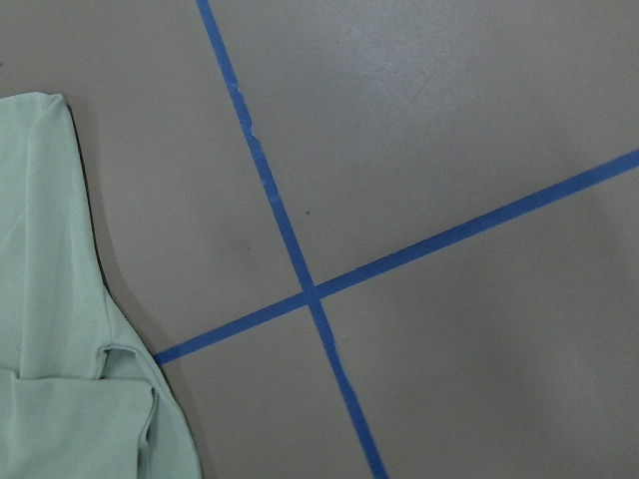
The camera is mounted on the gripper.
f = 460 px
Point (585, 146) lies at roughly 295 mm from the camera.
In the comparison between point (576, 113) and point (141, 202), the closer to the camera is point (576, 113).
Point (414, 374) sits 313 mm from the camera.
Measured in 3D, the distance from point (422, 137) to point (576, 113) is 98 mm.
